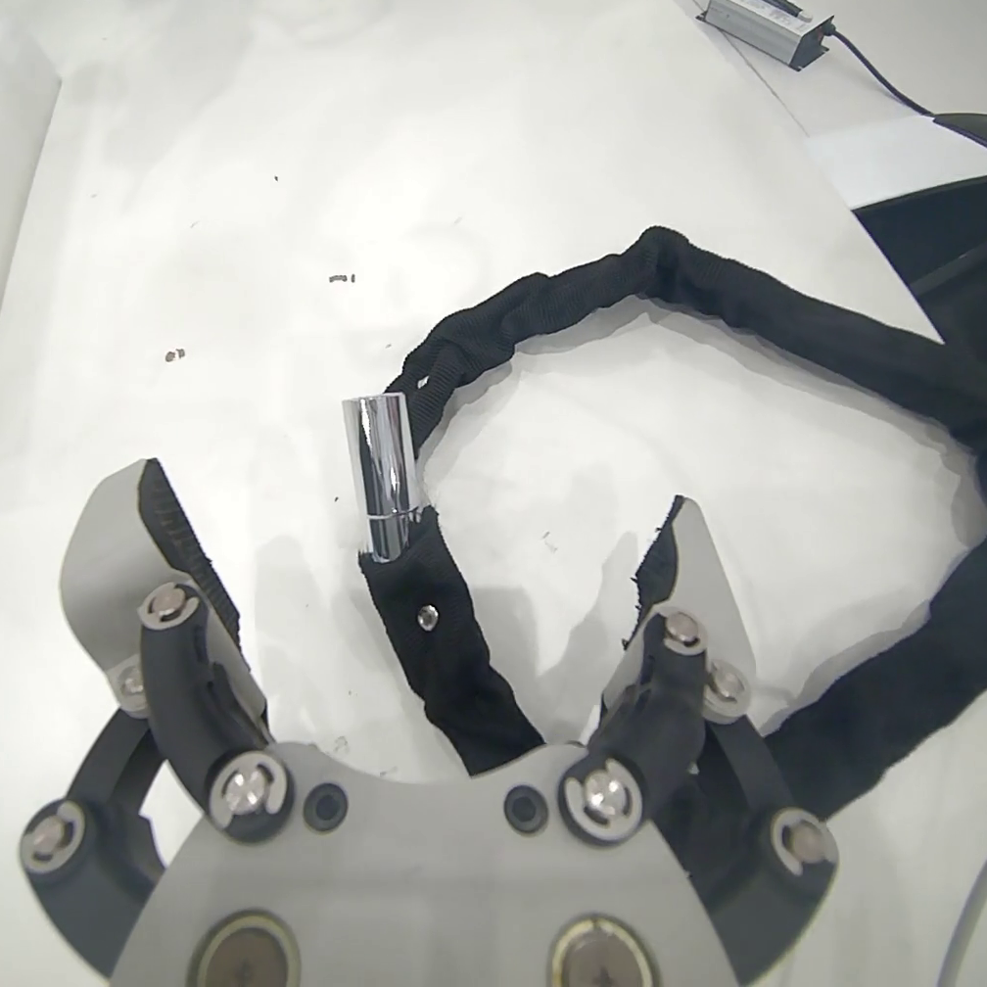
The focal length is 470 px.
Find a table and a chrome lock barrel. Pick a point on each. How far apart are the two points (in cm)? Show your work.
Table: pixel (517, 149), depth ≈ 21.2 cm
Chrome lock barrel: pixel (380, 473), depth ≈ 12.5 cm
Difference across the image ≈ 16.0 cm
Depth difference = 21.2 - 12.5 = 8.7 cm
Total distance = √(difference across the image² + depth difference²) = √(16.0² + 8.7²) = 18.2 cm
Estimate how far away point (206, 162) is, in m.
0.240
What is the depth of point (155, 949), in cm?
4.5
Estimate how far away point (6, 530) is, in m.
0.187
